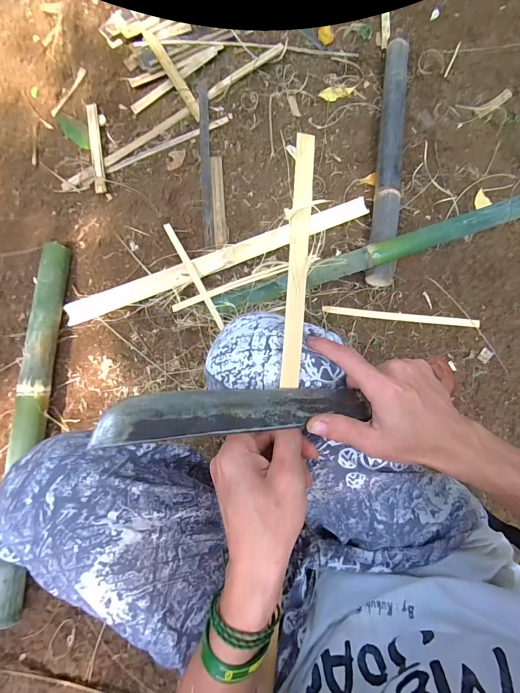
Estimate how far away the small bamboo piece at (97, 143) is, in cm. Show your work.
Edge pixels: (90, 103), (101, 194)
Actual size ≈ 22.5 cm
Size in pixels = √((101 − 90)² + (194 − 103)²) = 92 px
Focal length ≈ 340 px
Depth = focal length × actual size / size in pixels = 340 × 22.5 / 92 = 83.2 cm
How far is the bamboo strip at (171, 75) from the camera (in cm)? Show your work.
Edge pixels: (144, 29), (199, 119)
Actual size ≈ 25.5 cm
Size in pixels = √((199 − 144)² + (119 − 29)²) = 105 px
Depth = focal length × actual size / size in pixels = 340 × 25.5 / 105 = 82.6 cm
